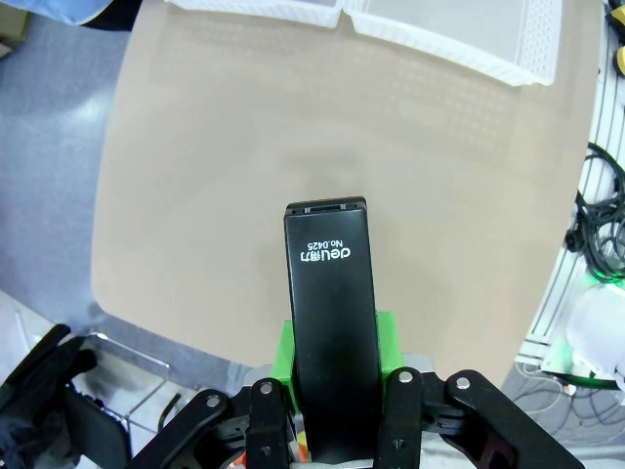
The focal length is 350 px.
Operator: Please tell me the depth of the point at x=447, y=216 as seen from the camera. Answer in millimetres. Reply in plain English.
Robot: The distance from the camera to the point at x=447, y=216 is 376 millimeters.
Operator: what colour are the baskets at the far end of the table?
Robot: the baskets are white.
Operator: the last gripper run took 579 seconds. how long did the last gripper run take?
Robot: 579 seconds
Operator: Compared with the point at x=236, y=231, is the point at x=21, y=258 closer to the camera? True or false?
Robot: false
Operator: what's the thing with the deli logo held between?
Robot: the gripper's fingers
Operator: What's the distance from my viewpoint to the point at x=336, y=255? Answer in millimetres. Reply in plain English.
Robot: The depth of the point at x=336, y=255 is 115 millimeters.
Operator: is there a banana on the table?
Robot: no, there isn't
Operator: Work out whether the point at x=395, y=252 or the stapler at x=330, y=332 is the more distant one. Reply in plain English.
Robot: Given the point at x=395, y=252 and the stapler at x=330, y=332, the farther one from the lens is the point at x=395, y=252.
